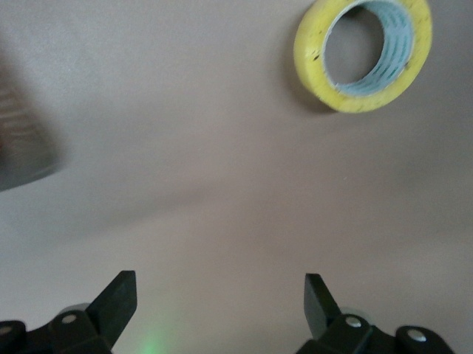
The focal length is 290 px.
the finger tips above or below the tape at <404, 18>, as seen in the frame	below
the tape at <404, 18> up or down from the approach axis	up
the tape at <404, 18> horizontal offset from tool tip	15.3 centimeters to the right
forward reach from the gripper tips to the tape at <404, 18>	9.8 centimeters
